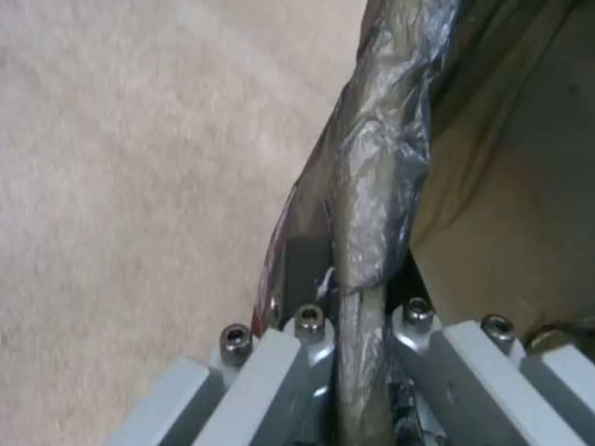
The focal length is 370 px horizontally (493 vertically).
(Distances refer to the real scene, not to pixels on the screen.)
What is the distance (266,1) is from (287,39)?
6.5cm

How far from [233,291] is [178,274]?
65 mm

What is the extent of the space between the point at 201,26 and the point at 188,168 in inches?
7.50

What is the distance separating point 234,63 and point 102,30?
17.9cm

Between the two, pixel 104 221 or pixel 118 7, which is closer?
pixel 104 221

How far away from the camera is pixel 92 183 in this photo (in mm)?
403

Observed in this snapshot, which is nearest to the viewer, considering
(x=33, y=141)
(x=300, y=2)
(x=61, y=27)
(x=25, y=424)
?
(x=25, y=424)

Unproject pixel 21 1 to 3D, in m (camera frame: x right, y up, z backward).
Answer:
(-0.330, 0.198, -0.430)

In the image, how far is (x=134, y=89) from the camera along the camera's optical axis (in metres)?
0.46

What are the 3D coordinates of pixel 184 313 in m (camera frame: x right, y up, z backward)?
(-0.125, -0.076, -0.404)

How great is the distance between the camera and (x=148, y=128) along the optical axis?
0.45 m

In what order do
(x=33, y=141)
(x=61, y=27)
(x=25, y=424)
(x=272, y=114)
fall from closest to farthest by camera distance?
1. (x=25, y=424)
2. (x=33, y=141)
3. (x=61, y=27)
4. (x=272, y=114)

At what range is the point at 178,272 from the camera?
41.5 centimetres

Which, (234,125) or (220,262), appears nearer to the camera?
(220,262)

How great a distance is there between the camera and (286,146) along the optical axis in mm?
543

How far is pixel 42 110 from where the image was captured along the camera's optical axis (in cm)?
39.9

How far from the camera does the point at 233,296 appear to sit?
0.44 m

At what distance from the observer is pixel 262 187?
0.50 m

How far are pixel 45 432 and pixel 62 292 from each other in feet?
0.32

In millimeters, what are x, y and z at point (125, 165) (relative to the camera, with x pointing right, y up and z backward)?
(-202, 51, -426)

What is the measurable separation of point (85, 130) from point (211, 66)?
19.0cm

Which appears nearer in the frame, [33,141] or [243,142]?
[33,141]

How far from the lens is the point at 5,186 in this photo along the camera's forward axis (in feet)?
1.18
